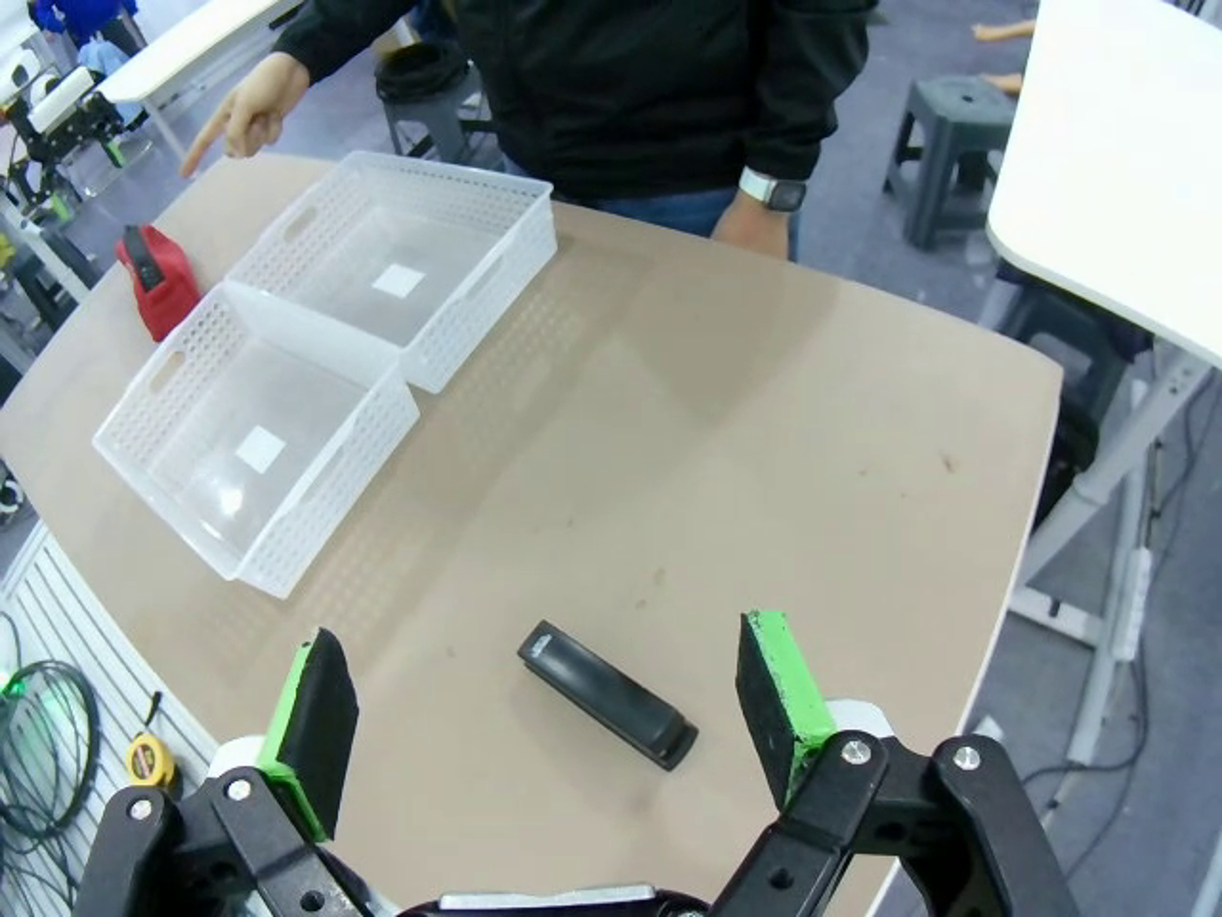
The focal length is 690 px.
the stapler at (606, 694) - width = 3.3 centimetres
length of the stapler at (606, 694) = 11.8 centimetres
